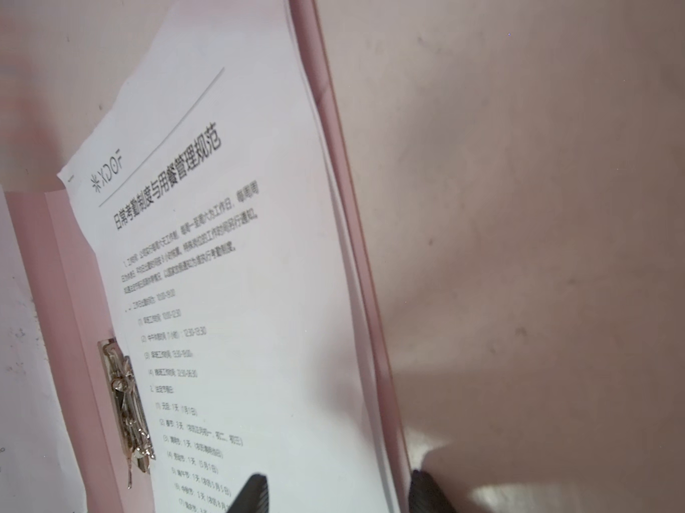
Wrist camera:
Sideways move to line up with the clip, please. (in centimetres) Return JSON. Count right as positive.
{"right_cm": -13.7}

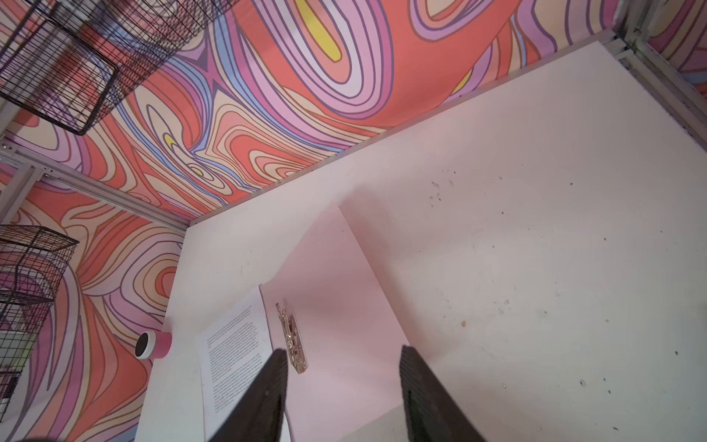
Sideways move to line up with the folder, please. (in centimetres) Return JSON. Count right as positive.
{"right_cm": -0.4}

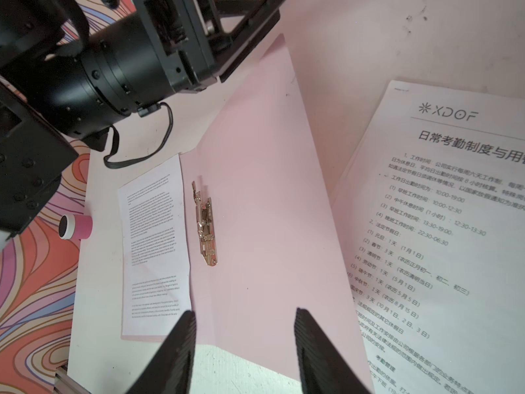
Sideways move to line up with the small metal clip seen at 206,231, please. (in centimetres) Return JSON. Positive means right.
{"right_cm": -5.6}

